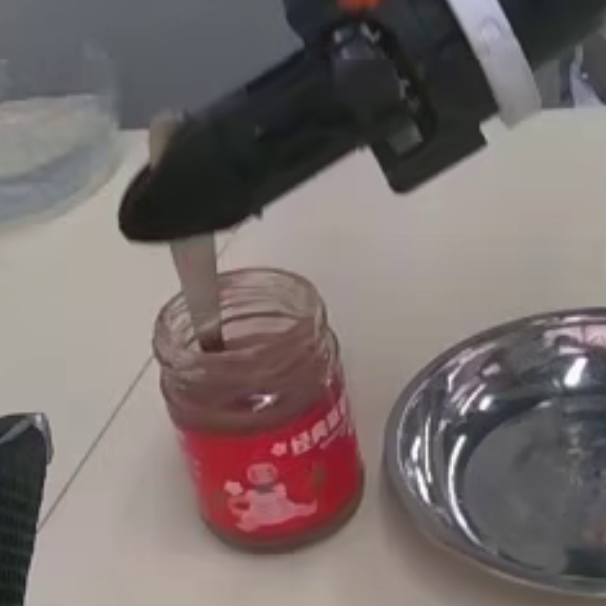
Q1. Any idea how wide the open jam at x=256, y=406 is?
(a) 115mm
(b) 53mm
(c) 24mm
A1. (b) 53mm

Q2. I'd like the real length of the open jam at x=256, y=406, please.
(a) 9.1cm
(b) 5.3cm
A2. (a) 9.1cm

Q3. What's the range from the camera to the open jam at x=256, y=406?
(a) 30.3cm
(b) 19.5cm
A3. (a) 30.3cm

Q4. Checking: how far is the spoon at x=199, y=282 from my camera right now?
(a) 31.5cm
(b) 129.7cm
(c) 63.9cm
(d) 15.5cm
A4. (a) 31.5cm

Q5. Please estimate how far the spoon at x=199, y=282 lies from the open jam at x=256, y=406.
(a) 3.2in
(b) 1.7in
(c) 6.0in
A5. (b) 1.7in

